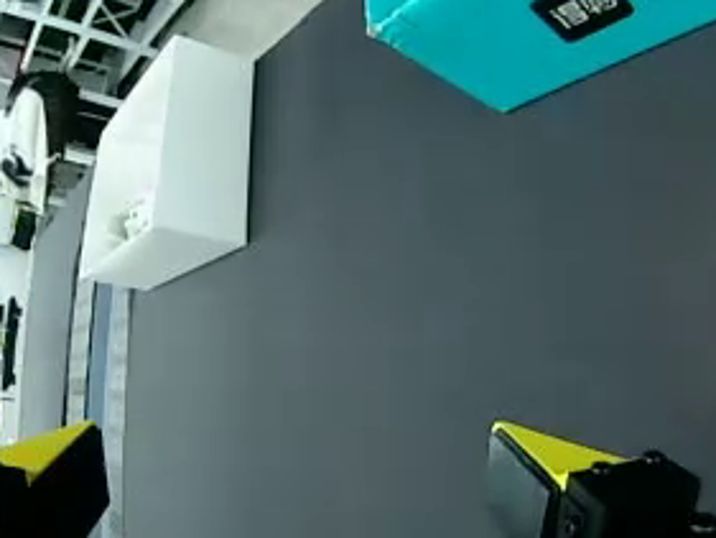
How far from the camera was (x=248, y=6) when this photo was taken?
9.076 ft

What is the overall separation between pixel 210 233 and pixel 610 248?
497mm

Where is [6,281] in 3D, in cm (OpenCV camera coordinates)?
(-257.0, 12.8, 332.8)

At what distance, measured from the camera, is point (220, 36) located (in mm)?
2993

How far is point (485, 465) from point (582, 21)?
0.330 metres

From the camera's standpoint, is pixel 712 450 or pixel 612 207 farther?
pixel 612 207

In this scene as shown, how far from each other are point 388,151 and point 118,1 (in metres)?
4.276

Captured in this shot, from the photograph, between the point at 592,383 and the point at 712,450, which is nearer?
the point at 712,450

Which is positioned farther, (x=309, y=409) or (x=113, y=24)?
(x=113, y=24)

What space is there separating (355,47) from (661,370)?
48.8cm

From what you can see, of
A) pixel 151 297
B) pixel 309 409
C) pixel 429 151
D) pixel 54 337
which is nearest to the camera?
pixel 429 151

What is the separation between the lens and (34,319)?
6.896ft

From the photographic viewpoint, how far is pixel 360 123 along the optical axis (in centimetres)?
57.6

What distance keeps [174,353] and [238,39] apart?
7.967 ft

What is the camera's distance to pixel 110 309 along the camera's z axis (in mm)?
1167

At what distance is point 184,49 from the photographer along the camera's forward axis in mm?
703

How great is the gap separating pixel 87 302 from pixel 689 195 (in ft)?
4.833

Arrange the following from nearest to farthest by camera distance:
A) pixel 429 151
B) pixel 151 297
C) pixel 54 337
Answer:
1. pixel 429 151
2. pixel 151 297
3. pixel 54 337

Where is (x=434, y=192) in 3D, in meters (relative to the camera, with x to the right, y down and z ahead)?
(0.070, -0.069, 0.481)

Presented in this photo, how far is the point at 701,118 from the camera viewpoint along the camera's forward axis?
0.301 m

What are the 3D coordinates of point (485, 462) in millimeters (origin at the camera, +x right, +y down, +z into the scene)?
(102, 152, 394)

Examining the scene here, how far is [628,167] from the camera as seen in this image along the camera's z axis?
0.343m

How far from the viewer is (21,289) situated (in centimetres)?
338.5
